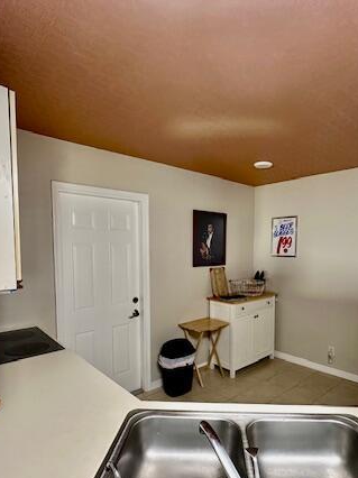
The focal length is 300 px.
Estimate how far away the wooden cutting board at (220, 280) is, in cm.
354.7
